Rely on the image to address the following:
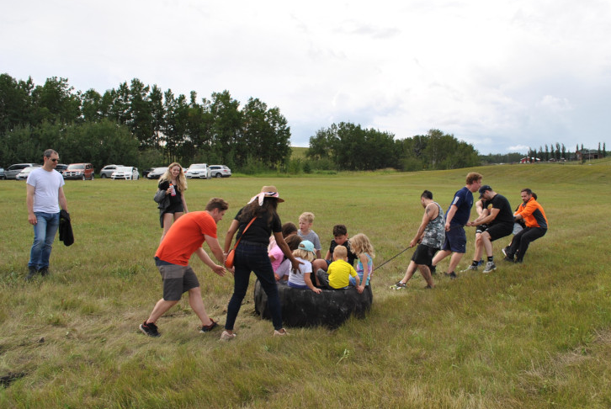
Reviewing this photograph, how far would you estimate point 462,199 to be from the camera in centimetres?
763

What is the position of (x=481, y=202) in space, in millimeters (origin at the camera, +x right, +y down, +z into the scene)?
(3920, -46, 8896)

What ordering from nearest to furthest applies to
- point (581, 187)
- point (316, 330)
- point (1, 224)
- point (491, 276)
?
point (316, 330) < point (491, 276) < point (1, 224) < point (581, 187)

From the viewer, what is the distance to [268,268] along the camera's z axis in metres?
4.99

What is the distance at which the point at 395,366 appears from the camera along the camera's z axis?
4033 mm

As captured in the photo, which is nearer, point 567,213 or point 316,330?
point 316,330

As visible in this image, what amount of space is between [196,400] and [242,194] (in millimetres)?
23603

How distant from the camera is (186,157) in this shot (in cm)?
7912

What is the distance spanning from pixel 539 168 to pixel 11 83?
258ft

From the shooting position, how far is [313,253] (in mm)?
5672

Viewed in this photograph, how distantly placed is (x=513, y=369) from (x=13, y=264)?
8648mm

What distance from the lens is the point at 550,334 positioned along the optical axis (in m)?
4.56

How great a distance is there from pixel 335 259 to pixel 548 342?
2782mm

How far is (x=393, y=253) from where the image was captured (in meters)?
10.1

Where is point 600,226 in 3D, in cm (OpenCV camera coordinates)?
(1055, 80, 1421)

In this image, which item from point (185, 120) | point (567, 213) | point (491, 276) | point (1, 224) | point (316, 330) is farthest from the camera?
point (185, 120)

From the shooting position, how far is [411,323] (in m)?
5.27

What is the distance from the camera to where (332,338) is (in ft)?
15.9

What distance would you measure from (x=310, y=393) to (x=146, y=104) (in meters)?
79.2

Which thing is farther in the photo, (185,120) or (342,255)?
(185,120)

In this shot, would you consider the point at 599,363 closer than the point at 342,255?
Yes

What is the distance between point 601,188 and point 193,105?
67180 millimetres

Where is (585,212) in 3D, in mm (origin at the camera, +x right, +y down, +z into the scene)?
(13366, 384, 18991)
